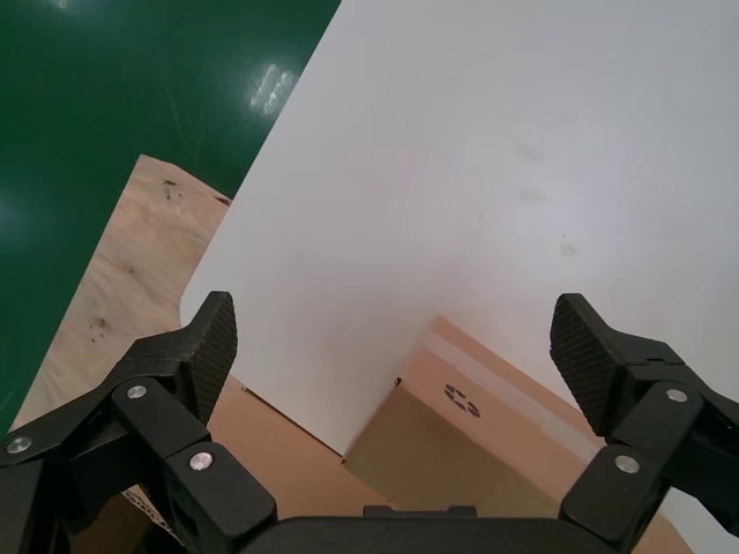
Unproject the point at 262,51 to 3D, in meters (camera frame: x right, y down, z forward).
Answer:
(-0.097, -0.205, 0.456)

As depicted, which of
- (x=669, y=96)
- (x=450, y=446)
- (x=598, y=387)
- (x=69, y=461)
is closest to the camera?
(x=69, y=461)

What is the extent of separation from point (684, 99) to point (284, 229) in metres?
0.361

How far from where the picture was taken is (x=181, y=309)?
487 millimetres

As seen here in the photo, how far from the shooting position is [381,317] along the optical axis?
1.544ft

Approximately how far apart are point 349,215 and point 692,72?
0.311 meters

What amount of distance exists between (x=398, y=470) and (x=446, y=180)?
0.282m

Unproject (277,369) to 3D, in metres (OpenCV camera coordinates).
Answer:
(-0.089, 0.090, 0.487)

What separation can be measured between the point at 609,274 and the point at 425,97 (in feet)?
0.741

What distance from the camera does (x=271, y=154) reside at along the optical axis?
45.8 cm

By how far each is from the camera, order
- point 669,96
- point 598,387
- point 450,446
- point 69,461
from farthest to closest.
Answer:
point 669,96 > point 450,446 > point 598,387 > point 69,461

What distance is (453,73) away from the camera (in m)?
0.437

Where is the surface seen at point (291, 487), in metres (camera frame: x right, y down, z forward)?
(-0.067, 0.180, 0.425)

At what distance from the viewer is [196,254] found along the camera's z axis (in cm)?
48.2

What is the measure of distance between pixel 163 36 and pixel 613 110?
409 millimetres

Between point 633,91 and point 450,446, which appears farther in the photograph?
point 633,91

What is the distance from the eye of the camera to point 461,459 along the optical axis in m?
0.232

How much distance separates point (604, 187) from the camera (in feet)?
1.441

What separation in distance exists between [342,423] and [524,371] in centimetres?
18.0

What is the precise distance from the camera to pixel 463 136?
1.454ft

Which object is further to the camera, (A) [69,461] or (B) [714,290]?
(B) [714,290]

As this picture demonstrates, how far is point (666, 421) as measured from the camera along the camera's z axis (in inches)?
3.79
